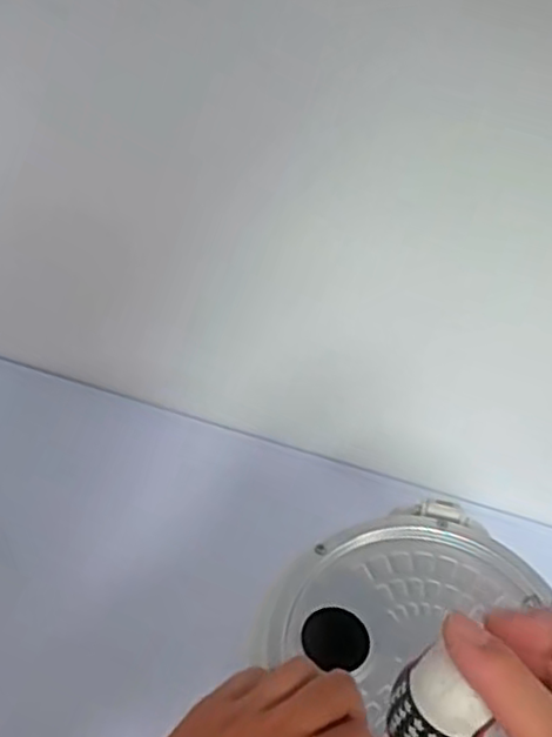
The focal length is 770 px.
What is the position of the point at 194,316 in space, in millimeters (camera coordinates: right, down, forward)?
(-96, -61, 902)

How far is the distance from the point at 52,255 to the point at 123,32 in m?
0.24

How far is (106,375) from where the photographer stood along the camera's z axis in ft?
2.97

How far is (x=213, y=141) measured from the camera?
2.699ft

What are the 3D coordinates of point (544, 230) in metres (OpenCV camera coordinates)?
(0.285, -0.146, 0.814)

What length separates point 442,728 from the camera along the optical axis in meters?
0.24

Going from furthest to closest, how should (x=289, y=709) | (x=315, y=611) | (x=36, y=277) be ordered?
(x=36, y=277)
(x=315, y=611)
(x=289, y=709)

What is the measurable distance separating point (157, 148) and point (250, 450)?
13.02 inches

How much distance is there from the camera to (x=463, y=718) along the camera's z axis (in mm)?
238

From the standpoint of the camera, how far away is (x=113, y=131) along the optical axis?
0.78 meters

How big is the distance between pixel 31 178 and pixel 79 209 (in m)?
0.06

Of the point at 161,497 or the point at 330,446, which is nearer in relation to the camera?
the point at 161,497

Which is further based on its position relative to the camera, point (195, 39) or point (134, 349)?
point (134, 349)

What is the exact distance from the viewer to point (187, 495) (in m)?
0.73

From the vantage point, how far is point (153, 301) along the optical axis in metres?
0.88

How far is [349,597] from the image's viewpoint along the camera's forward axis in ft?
1.55

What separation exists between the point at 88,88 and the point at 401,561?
1.780 feet

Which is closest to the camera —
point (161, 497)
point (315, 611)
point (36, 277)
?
point (315, 611)

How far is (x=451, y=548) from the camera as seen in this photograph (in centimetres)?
50.2

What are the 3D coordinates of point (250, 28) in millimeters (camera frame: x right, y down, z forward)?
(-25, -339, 771)

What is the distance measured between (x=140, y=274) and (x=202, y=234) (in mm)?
83

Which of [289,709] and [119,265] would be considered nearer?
[289,709]

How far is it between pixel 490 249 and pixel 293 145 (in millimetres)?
244
